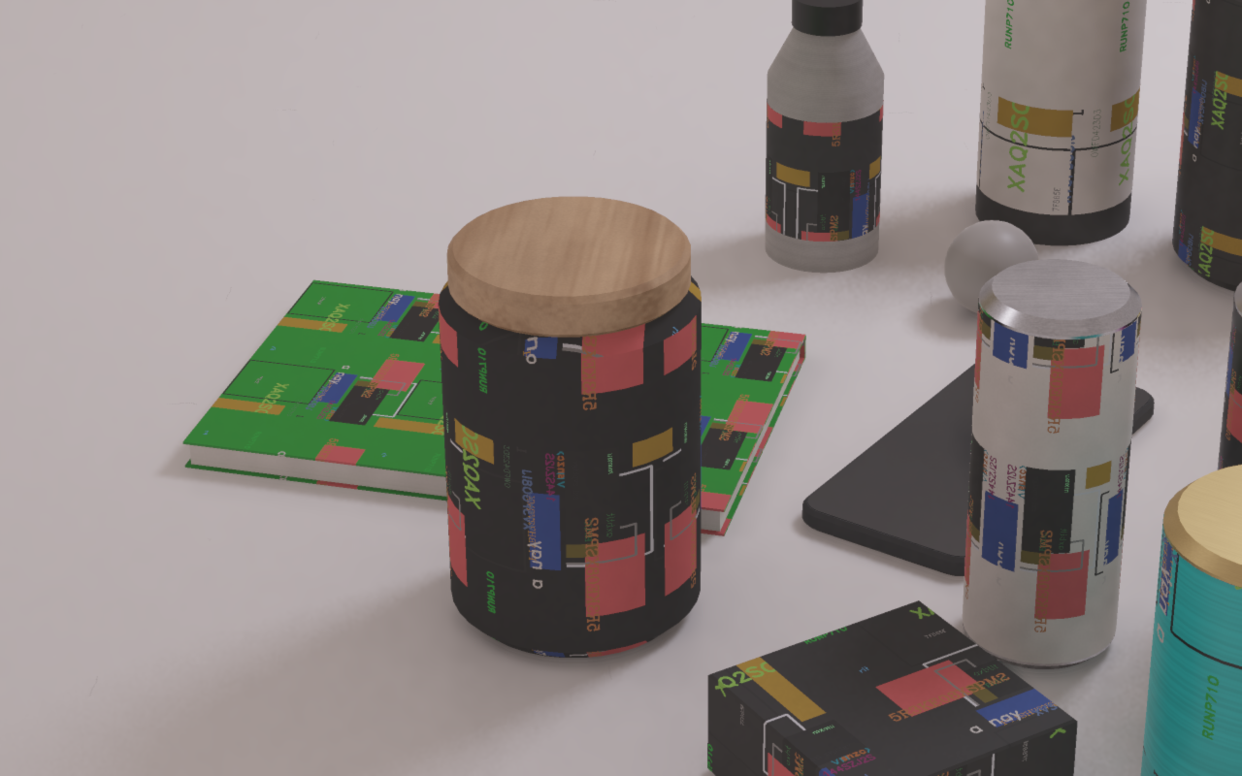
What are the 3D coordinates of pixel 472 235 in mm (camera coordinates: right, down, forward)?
(-50, -51, 1003)

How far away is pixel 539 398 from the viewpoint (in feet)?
3.197

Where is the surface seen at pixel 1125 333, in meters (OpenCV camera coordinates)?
(0.163, -0.018, 0.962)

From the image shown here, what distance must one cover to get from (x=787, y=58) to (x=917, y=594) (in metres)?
0.294

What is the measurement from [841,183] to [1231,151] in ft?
0.537

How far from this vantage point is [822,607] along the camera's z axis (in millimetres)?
1055

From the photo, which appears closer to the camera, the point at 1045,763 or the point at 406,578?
the point at 1045,763

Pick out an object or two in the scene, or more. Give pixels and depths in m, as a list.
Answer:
- jar [571, 425]: 0.978 m
- ball [984, 257]: 1.231 m

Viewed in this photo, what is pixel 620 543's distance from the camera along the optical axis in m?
1.003

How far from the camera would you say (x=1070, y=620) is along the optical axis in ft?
3.299

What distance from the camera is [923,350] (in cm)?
122.7

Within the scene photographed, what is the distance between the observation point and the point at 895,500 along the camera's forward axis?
1104 mm

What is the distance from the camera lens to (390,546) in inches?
43.10

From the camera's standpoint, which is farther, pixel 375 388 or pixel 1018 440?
pixel 375 388

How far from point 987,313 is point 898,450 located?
17.5 centimetres

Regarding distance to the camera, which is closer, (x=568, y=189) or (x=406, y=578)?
(x=406, y=578)

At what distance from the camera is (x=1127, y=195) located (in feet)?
4.333

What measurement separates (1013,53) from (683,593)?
36.0cm
